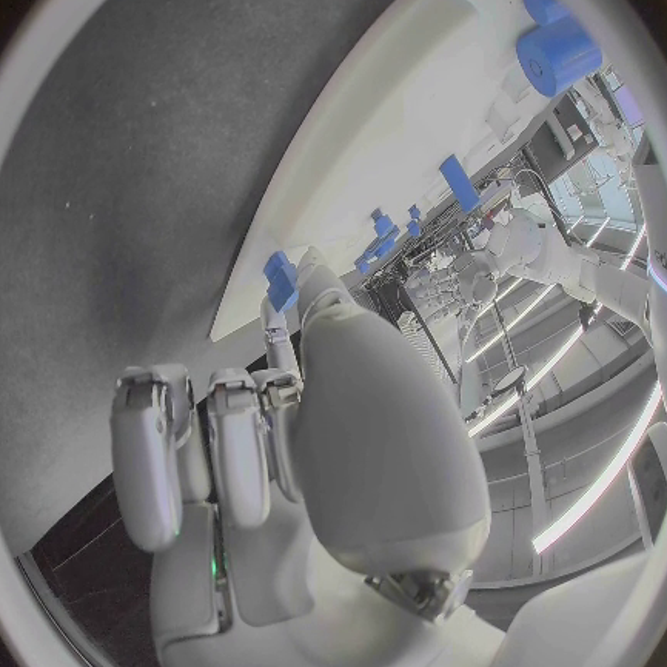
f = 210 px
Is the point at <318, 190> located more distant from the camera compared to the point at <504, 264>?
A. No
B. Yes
A. No

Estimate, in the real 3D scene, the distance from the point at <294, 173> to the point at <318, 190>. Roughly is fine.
0.01 m.

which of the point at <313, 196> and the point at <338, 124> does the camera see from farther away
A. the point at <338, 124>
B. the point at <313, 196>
B. the point at <313, 196>

